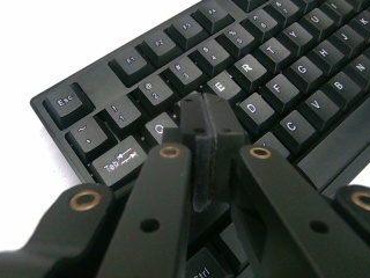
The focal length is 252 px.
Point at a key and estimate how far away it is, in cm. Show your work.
Pixel: (286, 87)
Opposite edges: (270, 81), (291, 104)
Apparent size = √((291 − 270)² + (104 − 81)²) = 31 px
Real size ≈ 1.6 cm
Distance from the camera = focal length × real size ÷ apparent size = 252 × 1.6 ÷ 31 = 13.0 cm
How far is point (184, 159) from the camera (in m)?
0.08
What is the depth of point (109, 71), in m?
0.13
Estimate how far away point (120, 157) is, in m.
0.11
